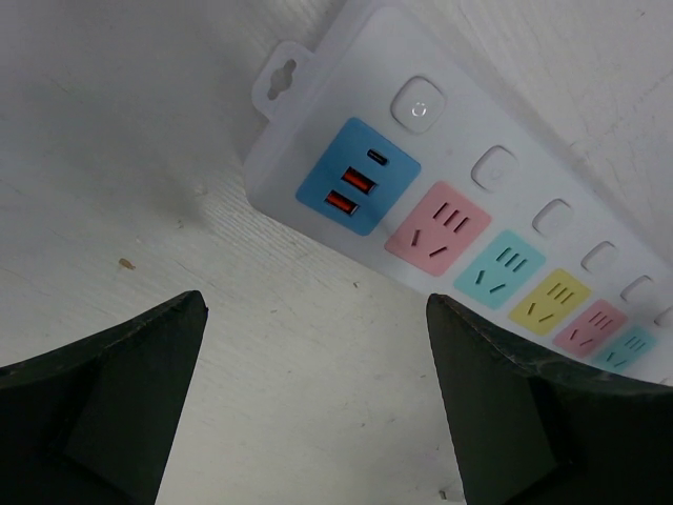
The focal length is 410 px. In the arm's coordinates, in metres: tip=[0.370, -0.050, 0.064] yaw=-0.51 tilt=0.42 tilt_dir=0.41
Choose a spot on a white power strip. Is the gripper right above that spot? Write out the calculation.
White power strip: at (384, 155)
Going straight down, the gripper lands at: (291, 241)
Error right in the picture ~ 0.029 m
Error up in the picture ~ 0.048 m
Picture right, in the arm's axes = (cos(yaw), sin(yaw)) = (cos(-0.51), sin(-0.51)) = (0.873, -0.488)
Picture up, in the arm's axes = (-sin(yaw), cos(yaw)) = (0.488, 0.873)
Move = error right * picture right + error up * picture up = 0.029 * (0.873, -0.488) + 0.048 * (0.488, 0.873) = (0.049, 0.028) m
Goal = tip + move = (0.370, -0.050) + (0.049, 0.028) = (0.419, -0.022) m
Length of the move = sqrt(0.049**2 + 0.028**2) = 0.056 m
Lined up (within 0.02 m)? 0.056 >= 0.02, so no
